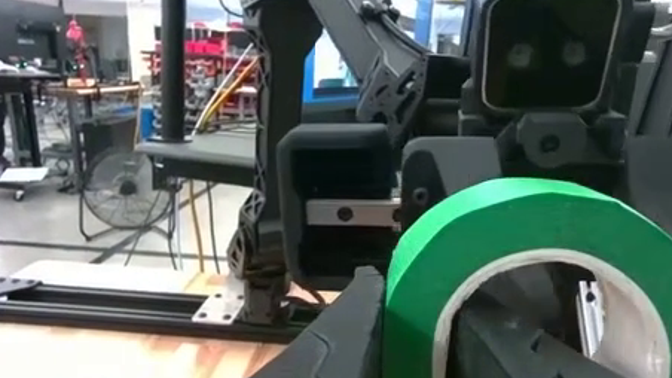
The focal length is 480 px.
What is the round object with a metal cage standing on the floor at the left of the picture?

A floor fan

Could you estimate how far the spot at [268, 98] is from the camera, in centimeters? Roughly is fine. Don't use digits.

forty-nine centimetres

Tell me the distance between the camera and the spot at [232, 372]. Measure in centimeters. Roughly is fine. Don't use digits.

fifty-one centimetres

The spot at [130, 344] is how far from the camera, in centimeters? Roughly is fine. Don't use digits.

fifty-six centimetres

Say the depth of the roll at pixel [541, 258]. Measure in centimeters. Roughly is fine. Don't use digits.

nine centimetres

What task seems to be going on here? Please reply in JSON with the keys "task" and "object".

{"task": "gripping or holding an object with a robot gripper", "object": "roll of green tape"}

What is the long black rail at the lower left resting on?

The black rail is resting on a wooden tabletop.

